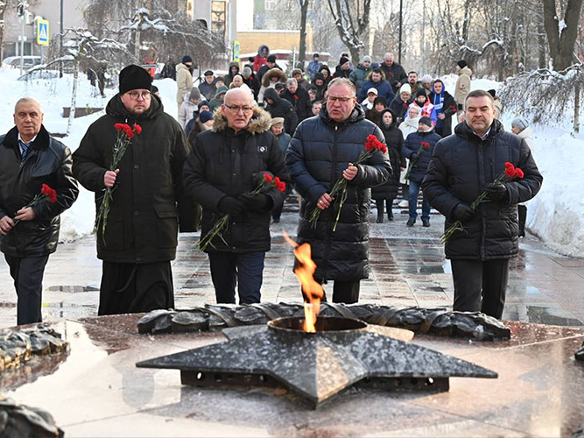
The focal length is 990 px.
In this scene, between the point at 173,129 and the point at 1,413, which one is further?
the point at 173,129

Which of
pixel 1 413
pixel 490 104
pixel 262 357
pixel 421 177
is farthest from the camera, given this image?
pixel 421 177

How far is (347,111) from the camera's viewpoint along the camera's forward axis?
22.8 feet

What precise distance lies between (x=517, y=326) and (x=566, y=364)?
0.75 m

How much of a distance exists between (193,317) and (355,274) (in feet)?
8.55

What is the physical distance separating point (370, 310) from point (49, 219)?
2.96 m

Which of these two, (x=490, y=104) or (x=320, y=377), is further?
(x=490, y=104)

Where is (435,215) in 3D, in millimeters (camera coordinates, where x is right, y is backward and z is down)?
(2611, -18019, -72)

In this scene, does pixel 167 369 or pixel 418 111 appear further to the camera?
pixel 418 111

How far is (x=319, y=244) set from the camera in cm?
702

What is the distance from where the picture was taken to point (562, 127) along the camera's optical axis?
26652 millimetres

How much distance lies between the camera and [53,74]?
39.0 m

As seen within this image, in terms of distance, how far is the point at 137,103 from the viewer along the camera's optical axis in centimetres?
646

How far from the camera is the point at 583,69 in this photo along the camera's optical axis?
25.2 meters

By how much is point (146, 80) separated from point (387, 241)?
8.18 m

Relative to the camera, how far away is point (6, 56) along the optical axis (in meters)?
65.7

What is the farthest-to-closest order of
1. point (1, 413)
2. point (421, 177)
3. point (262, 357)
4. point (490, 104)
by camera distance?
point (421, 177) > point (490, 104) > point (262, 357) > point (1, 413)

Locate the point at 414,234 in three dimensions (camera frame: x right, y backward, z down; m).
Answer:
(1.88, -15.18, 0.23)

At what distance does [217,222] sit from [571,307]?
409 centimetres

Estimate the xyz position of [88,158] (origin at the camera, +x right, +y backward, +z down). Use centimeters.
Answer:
(-134, -656, -40)

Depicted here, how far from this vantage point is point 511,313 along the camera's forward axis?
29.0 ft

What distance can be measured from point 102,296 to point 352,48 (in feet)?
118

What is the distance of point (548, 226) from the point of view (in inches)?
572
